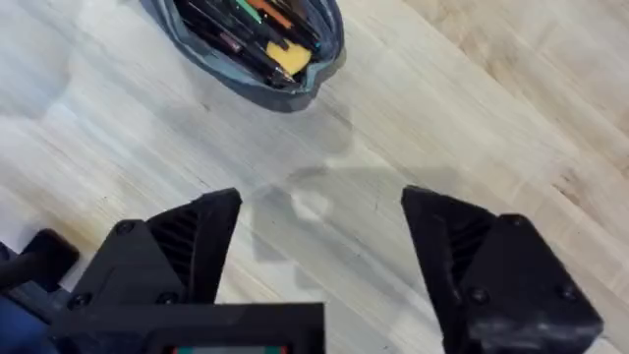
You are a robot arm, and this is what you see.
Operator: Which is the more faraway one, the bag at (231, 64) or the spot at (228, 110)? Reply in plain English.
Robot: Between the spot at (228, 110) and the bag at (231, 64), the one that lies farther from the camera is the spot at (228, 110).
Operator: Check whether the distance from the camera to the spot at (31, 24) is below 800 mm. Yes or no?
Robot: Yes
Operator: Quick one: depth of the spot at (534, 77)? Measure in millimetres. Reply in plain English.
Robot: The spot at (534, 77) is at a depth of 376 mm.
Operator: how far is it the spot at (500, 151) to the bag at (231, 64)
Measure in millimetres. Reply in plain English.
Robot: The segment joining the spot at (500, 151) and the bag at (231, 64) has a length of 285 mm.
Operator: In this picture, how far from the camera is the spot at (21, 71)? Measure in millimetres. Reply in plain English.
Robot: Looking through the camera, the spot at (21, 71) is about 358 mm away.
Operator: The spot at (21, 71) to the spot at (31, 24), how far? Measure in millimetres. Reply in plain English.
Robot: The vector from the spot at (21, 71) to the spot at (31, 24) has a length of 48 mm.
